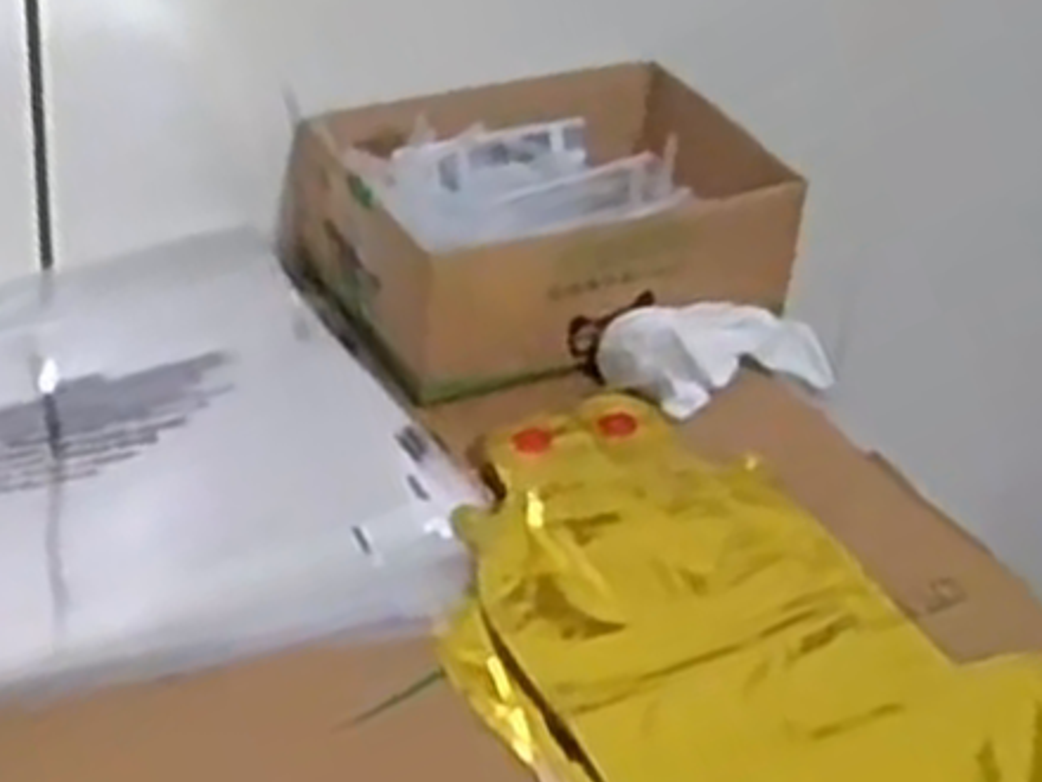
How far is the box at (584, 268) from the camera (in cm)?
81.5
